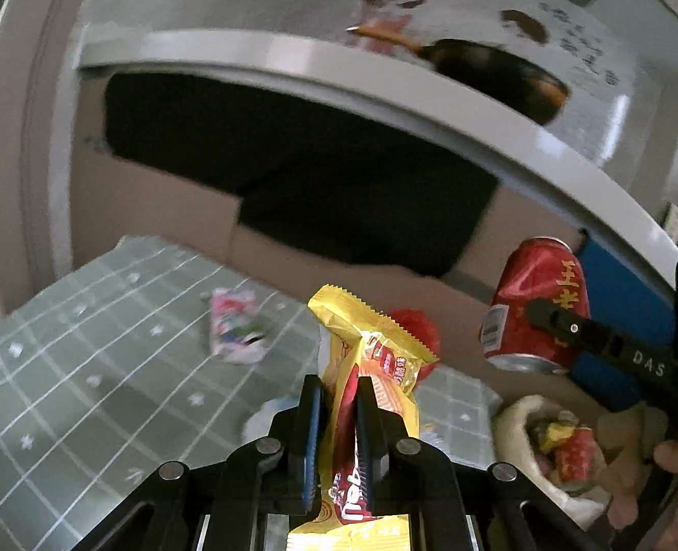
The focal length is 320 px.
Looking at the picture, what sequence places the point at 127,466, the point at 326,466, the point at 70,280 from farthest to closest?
the point at 70,280
the point at 127,466
the point at 326,466

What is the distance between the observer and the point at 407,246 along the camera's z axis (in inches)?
14.49

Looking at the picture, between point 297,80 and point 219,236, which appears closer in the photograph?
point 297,80

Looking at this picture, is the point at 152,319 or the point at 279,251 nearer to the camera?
the point at 152,319

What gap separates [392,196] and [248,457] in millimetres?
326

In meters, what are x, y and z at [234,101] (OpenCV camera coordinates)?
(-0.138, -0.236, 0.361)

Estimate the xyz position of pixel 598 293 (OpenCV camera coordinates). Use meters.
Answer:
(0.360, 0.016, 0.328)

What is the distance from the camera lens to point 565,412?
1.257 feet

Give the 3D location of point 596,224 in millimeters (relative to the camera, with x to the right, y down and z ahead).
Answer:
(345, -77, 316)

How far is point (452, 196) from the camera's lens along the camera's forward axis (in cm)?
33.7

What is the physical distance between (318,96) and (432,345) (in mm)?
336

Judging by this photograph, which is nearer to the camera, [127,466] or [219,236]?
[127,466]

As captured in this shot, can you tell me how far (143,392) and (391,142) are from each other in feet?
1.192

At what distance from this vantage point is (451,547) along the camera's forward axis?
0.039 meters

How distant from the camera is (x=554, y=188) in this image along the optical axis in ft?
1.041

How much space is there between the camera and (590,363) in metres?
0.364

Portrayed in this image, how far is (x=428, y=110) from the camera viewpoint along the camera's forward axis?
0.301 metres

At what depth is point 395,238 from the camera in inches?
14.50

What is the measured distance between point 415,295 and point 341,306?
0.992 ft

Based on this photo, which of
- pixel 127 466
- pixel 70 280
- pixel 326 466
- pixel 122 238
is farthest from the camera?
pixel 122 238

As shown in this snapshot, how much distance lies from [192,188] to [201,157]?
0.180 ft

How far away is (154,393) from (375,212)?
303 millimetres

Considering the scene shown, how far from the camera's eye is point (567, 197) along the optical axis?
12.42 inches
